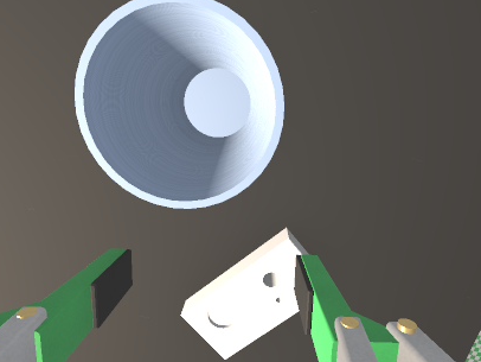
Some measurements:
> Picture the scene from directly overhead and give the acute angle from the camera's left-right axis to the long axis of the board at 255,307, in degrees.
~40 deg
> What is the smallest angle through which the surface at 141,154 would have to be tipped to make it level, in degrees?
~84 deg
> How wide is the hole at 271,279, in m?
~0.012 metres
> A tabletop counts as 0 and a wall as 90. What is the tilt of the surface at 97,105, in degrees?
~84 deg
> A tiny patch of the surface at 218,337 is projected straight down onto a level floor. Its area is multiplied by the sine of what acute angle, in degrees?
~90 deg
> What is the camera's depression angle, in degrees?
~75 deg
